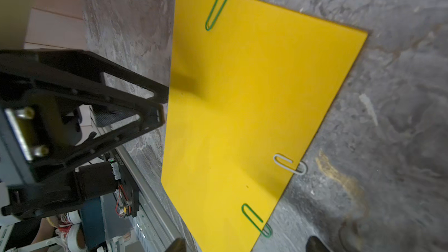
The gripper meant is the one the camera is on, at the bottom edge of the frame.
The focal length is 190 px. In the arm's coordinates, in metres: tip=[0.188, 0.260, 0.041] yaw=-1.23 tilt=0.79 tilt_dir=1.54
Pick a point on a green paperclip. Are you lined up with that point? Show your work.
Green paperclip: pixel (266, 234)
Where the gripper would land, going straight down: (284, 219)
Gap right in the picture ≈ -0.014 m
Gap up in the picture ≈ -0.017 m
Picture right, in the arm's axes = (cos(yaw), sin(yaw)) = (cos(-1.23), sin(-1.23)) = (0.334, -0.942)
Picture up, in the arm's axes = (-sin(yaw), cos(yaw)) = (0.942, 0.334)
Move = gap right · picture right + gap up · picture up = -0.014 · (0.334, -0.942) + (-0.017) · (0.942, 0.334) = (-0.021, 0.008) m
Goal = tip + move = (0.188, 0.260) + (-0.021, 0.008) = (0.167, 0.268) m
Distance to move = √((-0.021)² + 0.008²) = 0.022 m
Lined up (within 0.02 m)? 0.022 ≥ 0.02, so no
